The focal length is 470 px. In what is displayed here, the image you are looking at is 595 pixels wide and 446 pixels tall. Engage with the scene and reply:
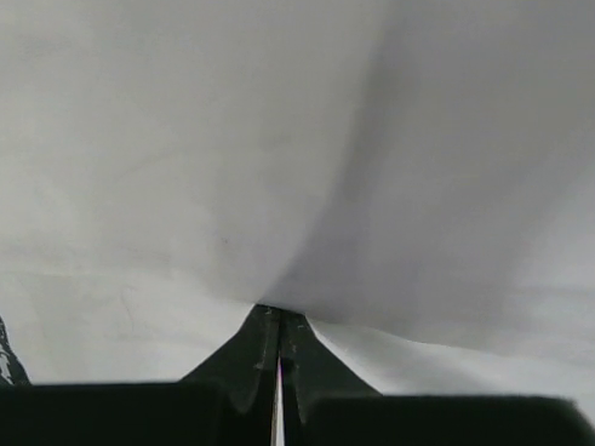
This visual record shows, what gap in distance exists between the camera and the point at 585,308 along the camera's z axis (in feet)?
0.352

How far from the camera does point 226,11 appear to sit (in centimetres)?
9.9

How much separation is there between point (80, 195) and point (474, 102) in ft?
0.356

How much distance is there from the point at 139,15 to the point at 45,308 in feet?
0.418

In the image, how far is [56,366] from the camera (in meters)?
0.205

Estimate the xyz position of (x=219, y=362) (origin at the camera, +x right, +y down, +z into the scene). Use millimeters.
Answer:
(-15, 27, 89)

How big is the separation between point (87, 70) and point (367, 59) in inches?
2.71

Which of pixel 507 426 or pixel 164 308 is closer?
pixel 507 426

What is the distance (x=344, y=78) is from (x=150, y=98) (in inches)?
1.90

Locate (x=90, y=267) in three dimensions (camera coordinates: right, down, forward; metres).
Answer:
(-0.069, 0.015, 0.154)

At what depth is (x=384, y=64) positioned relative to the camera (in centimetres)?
9.5

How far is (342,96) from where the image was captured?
0.329 feet

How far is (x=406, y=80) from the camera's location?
95 millimetres

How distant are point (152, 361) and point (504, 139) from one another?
14.1 centimetres

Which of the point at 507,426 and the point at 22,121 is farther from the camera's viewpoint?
the point at 22,121

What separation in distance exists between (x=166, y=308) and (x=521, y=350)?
0.107 meters

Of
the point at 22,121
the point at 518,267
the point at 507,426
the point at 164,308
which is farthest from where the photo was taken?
the point at 164,308

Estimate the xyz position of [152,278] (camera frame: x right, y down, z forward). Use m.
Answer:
(-0.047, 0.018, 0.150)

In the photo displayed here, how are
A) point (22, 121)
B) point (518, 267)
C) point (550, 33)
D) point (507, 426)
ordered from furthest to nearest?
point (22, 121) → point (518, 267) → point (550, 33) → point (507, 426)

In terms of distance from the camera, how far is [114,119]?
4.79 inches

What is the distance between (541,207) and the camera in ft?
0.328

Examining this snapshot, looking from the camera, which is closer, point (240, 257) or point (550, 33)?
point (550, 33)

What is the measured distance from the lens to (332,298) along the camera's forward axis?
12.9cm
